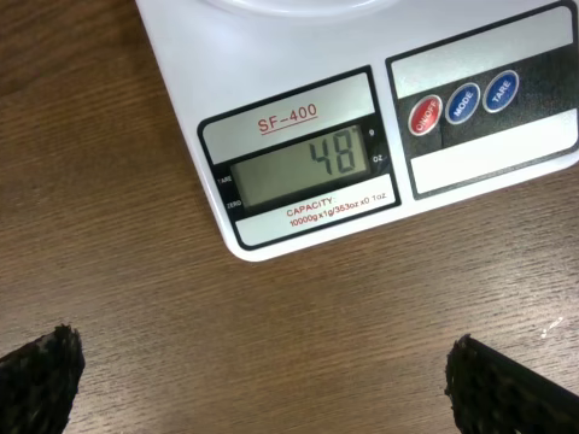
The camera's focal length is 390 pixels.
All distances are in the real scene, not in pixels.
Pixel [399, 286] lies at a distance from pixel [291, 347] of about 6.0 cm.
The extra depth of pixel [399, 286] over pixel [524, 389] is 11.1 cm.
In this image, the depth of pixel [220, 123] is roughly 14.7 cm.
From the viewpoint of this photo, pixel [313, 254] is 18.2 cm away.
